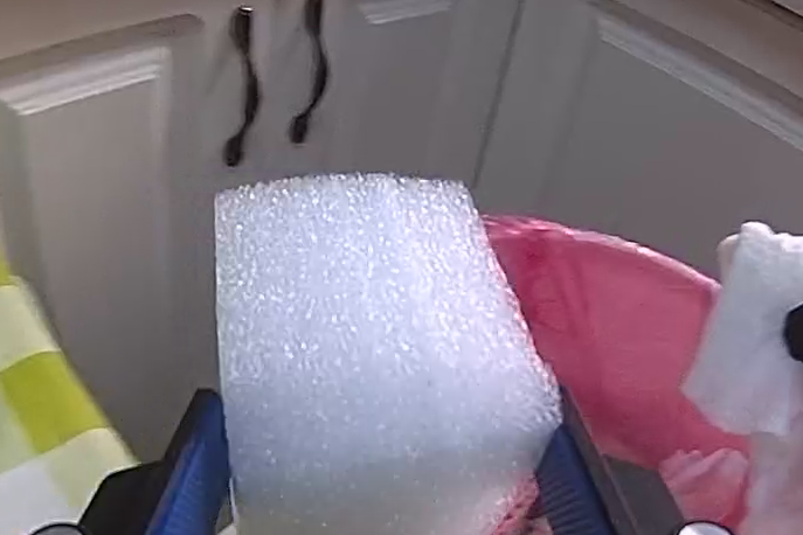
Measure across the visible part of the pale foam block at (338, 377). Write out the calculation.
Real size ≈ 5.1 cm
Edges: (223, 390), (538, 356)
Size in pixels = √((538 - 223)² + (390 - 356)²) = 317 px
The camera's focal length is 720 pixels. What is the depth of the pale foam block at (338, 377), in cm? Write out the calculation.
Distance = focal length · real size / size in pixels = 720 · 5.1 / 317 = 11.6 cm
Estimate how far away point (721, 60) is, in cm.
56.5
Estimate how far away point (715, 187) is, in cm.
61.0
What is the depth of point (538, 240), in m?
0.349
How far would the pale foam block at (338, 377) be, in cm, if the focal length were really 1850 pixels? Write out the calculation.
Distance = focal length · real size / size in pixels = 1850 · 5.1 / 317 = 29.8 cm
